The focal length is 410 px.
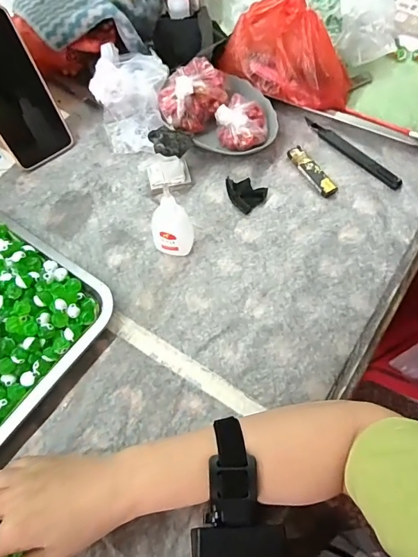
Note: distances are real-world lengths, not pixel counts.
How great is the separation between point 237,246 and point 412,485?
0.934ft

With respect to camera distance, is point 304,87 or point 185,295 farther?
point 304,87

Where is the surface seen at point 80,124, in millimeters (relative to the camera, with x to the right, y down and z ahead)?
(-172, -206, 546)

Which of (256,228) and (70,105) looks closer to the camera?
(256,228)

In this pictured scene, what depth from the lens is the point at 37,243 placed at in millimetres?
446

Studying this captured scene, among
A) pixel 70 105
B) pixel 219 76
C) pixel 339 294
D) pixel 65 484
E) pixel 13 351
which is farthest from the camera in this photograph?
pixel 70 105

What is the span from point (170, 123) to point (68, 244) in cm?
19.5

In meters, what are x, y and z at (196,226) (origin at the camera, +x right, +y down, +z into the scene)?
(-0.014, -0.061, 0.472)

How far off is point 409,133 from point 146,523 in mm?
514

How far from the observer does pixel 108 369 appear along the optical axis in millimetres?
402

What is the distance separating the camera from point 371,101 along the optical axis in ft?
1.843

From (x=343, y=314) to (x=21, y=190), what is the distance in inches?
15.93

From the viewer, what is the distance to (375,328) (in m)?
0.425

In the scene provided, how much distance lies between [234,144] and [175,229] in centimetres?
16.2

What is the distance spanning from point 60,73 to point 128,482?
52.9 centimetres

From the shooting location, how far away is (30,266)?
0.424 m

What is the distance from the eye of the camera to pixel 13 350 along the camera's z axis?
1.274 feet

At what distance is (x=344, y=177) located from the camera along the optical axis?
19.57 inches

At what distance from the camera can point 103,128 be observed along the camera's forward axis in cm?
52.8

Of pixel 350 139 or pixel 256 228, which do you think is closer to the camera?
pixel 256 228

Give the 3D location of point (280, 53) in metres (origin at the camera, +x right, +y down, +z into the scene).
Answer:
(0.086, -0.273, 0.493)

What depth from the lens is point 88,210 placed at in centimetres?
48.4

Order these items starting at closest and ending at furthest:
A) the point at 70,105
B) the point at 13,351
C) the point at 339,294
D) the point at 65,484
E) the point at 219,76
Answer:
1. the point at 65,484
2. the point at 13,351
3. the point at 339,294
4. the point at 219,76
5. the point at 70,105
